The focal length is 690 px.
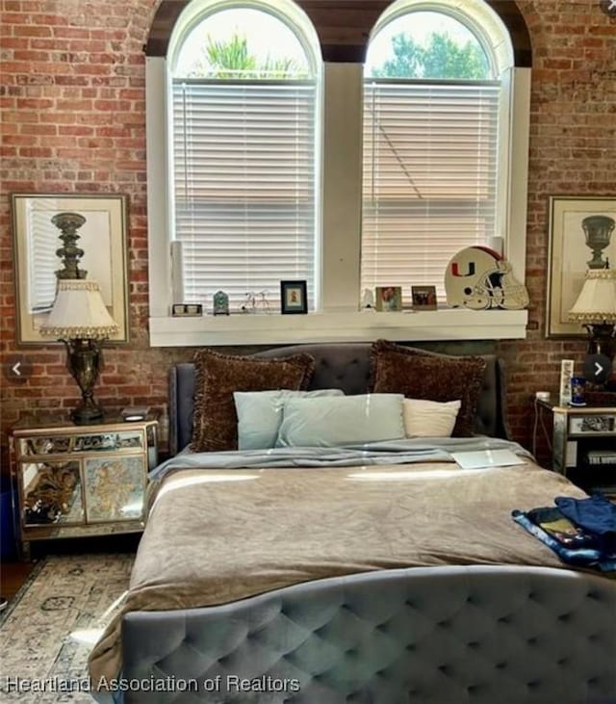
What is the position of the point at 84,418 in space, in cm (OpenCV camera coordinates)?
(-125, 37, 386)

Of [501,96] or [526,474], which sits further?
[501,96]

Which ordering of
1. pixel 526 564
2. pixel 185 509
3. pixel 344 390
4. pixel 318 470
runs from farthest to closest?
1. pixel 344 390
2. pixel 318 470
3. pixel 185 509
4. pixel 526 564

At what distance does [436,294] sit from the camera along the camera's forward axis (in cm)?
448

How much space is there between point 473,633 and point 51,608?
2.04 metres

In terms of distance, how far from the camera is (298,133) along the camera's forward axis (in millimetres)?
4324

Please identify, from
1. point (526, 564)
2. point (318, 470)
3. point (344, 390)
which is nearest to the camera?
point (526, 564)

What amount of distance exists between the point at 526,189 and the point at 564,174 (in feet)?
0.92

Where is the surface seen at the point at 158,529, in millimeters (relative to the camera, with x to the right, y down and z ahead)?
(-567, 671, 2611)

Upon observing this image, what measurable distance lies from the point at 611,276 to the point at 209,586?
320 cm

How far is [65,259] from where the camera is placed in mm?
4078

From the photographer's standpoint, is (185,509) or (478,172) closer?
(185,509)

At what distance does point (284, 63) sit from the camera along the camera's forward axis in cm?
428

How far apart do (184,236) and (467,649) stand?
2960 millimetres

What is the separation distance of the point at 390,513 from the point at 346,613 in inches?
24.0

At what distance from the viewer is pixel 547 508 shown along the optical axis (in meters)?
2.69

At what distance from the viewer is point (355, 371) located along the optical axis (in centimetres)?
413

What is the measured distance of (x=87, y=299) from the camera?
376cm

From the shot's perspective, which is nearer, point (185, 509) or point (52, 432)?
point (185, 509)

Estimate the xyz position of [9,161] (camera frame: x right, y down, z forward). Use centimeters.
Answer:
(-173, -110, 399)

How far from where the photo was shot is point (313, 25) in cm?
411

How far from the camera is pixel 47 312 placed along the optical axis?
13.5ft

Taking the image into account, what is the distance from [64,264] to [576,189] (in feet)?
10.6
